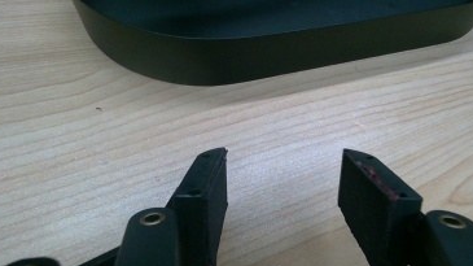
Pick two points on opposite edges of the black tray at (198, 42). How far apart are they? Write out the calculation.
Physical size: about 21.8 cm
Opposite edges: (95, 42), (443, 42)
Apparent size = 443 - 95 = 348 px
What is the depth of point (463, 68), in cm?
18.1
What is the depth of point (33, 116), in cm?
13.0
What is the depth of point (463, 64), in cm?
18.3
